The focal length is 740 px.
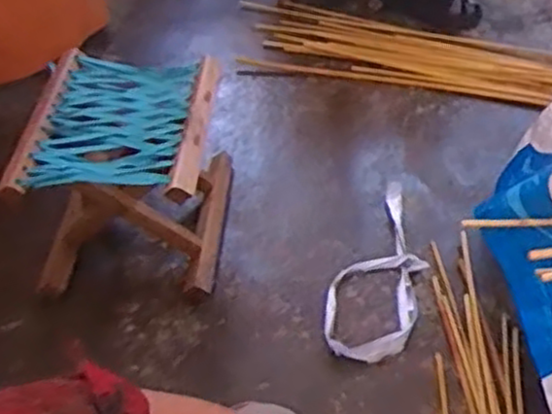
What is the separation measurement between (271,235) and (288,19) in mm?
586

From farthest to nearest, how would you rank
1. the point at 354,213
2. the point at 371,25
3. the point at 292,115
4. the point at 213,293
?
the point at 371,25 → the point at 292,115 → the point at 354,213 → the point at 213,293

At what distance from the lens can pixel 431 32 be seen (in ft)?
4.96

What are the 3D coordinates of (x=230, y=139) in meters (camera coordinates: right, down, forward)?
(-0.080, -0.120, 1.316)

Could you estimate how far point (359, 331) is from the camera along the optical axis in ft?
3.36

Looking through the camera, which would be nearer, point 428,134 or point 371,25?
point 428,134

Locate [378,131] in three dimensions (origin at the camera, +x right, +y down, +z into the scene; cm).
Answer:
(18.4, -13.5, 132.3)

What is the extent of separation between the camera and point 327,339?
1.02 m

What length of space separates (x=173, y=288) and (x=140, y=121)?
245 mm

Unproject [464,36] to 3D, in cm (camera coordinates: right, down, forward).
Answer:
(38.3, -34.8, 149.3)

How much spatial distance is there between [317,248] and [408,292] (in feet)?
0.54

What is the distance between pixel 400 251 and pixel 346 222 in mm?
107

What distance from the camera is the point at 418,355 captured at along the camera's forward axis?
3.287 ft

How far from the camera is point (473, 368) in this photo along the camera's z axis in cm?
99.9

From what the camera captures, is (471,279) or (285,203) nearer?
(471,279)

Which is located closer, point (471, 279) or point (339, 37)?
point (471, 279)

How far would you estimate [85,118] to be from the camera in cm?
105.1

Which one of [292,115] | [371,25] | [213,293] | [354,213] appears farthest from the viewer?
[371,25]

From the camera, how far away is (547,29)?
4.986 ft

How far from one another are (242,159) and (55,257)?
35.3cm

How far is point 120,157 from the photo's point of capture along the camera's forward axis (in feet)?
3.27

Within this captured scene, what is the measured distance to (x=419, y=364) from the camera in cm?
99.4

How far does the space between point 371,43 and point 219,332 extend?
733 millimetres
